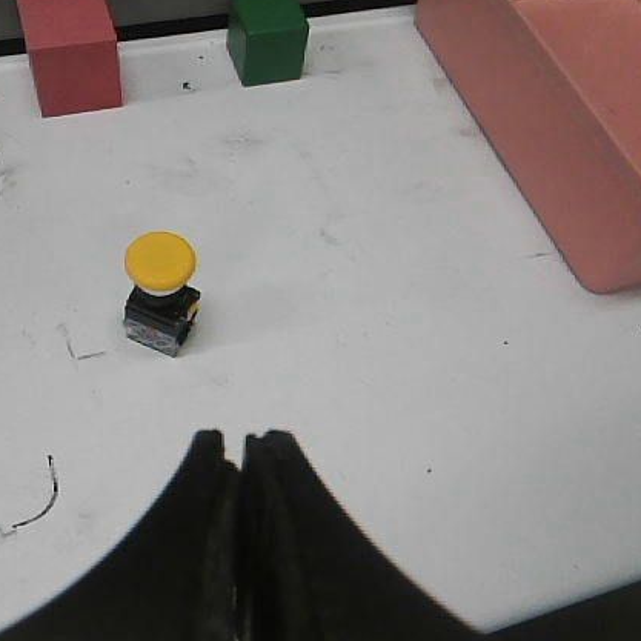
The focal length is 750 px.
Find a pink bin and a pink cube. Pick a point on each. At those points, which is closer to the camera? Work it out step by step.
Pink bin: at (600, 86), depth ≈ 61.5 cm
Pink cube: at (71, 37), depth ≈ 50.5 cm
Compare the depths: 50.5 < 61.5
Closer to the camera: pink cube
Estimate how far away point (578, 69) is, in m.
0.625
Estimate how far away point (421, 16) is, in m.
0.614
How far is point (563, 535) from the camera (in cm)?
40.8
